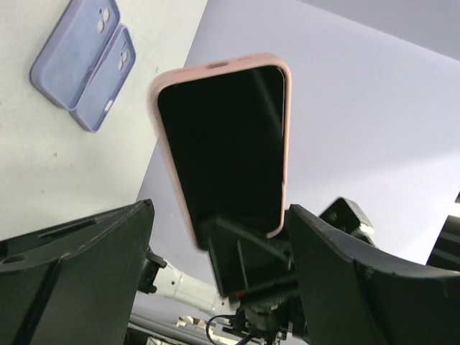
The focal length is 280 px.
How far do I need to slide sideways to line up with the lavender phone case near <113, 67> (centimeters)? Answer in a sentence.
The side-to-side move that centers the gripper on the lavender phone case near <113, 67> is 16.9 centimeters left.
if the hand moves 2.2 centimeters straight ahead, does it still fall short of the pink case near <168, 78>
Yep
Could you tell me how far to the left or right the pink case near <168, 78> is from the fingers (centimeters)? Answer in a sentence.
Laterally, the pink case near <168, 78> lies away from the gripper tips by 2.5 centimeters left.
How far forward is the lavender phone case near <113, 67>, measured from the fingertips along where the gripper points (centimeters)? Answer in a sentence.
Only counting the approach direction, the lavender phone case near <113, 67> is forward of the fingertip plane by 30.1 centimeters.
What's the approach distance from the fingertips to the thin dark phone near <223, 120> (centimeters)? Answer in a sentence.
The forward distance from the fingertips along the tool axis to the thin dark phone near <223, 120> is 4.0 centimeters.
